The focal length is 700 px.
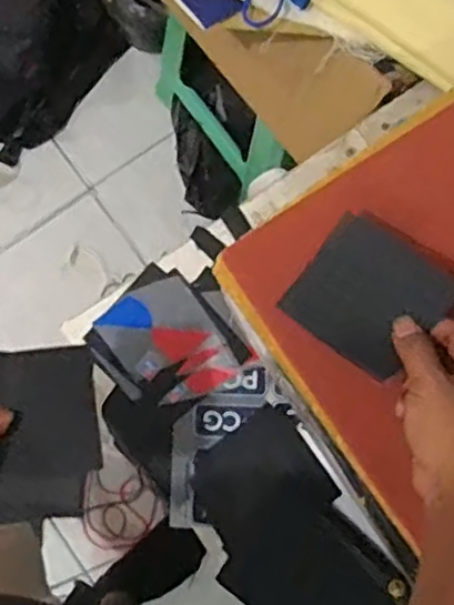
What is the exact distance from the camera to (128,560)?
47.46 inches

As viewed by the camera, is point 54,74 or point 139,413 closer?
point 139,413

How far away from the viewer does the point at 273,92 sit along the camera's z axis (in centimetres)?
76.4

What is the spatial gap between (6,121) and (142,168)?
275 millimetres

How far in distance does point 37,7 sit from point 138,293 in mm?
876

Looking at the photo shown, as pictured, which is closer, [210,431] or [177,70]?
[210,431]

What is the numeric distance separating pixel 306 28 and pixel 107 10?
2.406 feet

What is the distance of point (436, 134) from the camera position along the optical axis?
542 millimetres

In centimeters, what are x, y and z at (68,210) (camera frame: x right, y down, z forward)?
(-30.3, -17.6, 131.1)

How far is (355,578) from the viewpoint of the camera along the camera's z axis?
0.624 meters

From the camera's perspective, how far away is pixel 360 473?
0.529m

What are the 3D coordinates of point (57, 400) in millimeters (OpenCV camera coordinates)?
(-121, 69, 493)

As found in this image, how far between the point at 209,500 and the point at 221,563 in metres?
0.055

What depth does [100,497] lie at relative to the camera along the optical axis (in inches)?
47.39

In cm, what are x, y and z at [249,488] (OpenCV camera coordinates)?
(2.0, 17.0, 64.5)

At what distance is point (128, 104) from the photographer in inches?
51.94

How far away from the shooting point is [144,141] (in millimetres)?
1310

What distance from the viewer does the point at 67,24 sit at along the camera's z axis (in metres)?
1.297

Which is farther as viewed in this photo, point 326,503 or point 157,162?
point 157,162

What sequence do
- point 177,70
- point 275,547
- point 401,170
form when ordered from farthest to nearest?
point 177,70, point 275,547, point 401,170

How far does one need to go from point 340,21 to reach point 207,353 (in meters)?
0.356

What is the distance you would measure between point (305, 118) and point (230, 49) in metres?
0.112

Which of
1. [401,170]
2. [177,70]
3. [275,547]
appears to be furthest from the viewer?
[177,70]
